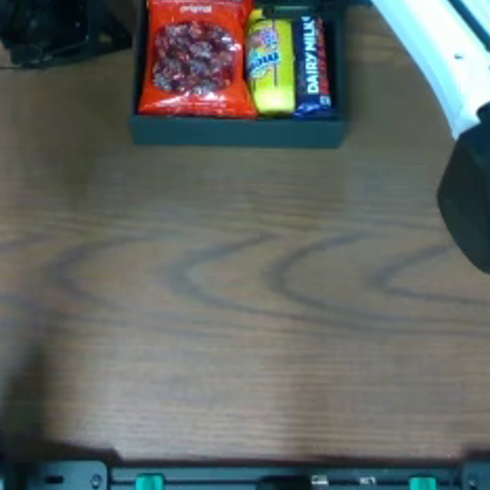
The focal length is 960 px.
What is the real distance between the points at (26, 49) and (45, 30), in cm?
5.4
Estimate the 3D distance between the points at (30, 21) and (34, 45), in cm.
3.2
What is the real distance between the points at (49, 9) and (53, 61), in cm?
6.5
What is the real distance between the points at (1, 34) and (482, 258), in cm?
44.6
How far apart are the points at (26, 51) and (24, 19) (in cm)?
7.0
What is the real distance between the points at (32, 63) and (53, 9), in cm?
7.3
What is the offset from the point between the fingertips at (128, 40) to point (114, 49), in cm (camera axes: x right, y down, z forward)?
-0.9, 1.0, -3.1
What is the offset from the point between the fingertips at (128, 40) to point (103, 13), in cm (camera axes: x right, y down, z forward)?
-1.8, -2.2, -3.9
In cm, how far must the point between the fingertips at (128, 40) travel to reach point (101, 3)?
6.0
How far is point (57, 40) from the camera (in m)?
0.828
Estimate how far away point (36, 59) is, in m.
0.855
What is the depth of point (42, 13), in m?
0.803
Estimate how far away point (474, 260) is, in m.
0.607
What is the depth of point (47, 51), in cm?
83.8
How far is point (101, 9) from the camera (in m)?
0.875
